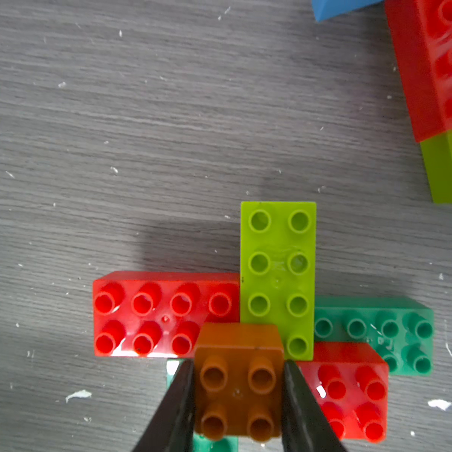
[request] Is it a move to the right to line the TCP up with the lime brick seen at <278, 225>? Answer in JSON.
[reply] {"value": true}
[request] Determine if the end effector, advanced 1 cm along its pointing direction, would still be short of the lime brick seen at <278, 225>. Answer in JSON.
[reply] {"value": true}
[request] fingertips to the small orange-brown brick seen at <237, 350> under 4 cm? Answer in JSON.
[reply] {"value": true}
